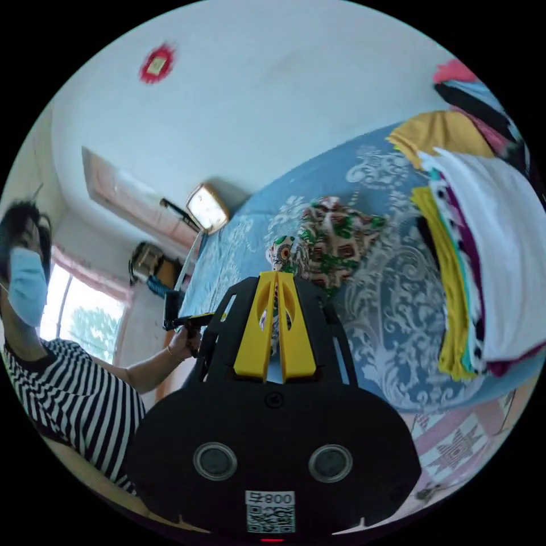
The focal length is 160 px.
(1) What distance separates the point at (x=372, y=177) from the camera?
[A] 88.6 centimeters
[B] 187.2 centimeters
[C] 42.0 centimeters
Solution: C
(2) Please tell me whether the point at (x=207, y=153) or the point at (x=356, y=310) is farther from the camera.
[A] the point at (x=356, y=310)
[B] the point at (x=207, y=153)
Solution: B
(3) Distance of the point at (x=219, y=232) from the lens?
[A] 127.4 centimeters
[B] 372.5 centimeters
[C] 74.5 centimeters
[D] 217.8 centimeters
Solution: A
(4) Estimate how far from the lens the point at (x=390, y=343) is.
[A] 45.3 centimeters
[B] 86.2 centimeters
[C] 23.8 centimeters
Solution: C
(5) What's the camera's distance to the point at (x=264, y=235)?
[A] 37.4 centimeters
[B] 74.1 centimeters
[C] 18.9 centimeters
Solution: B
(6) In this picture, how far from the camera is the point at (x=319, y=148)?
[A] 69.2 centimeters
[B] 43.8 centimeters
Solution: A
